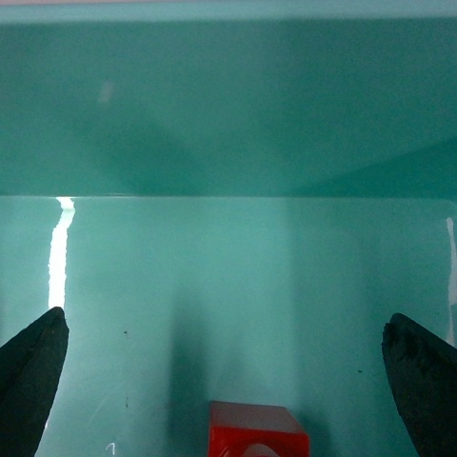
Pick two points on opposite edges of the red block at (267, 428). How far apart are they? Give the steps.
Real size: about 2.9 cm
Edge pixels: (208, 428), (302, 428)
Size in pixels = 302 - 208 = 94 px
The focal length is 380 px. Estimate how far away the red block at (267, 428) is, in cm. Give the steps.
Depth = focal length * real size / size in pixels = 380 * 2.9 / 94 = 11.7 cm
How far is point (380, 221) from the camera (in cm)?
16.4
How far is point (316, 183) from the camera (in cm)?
15.1
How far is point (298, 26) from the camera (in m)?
0.075
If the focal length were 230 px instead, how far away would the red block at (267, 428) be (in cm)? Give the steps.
Depth = focal length * real size / size in pixels = 230 * 2.9 / 94 = 7.1 cm
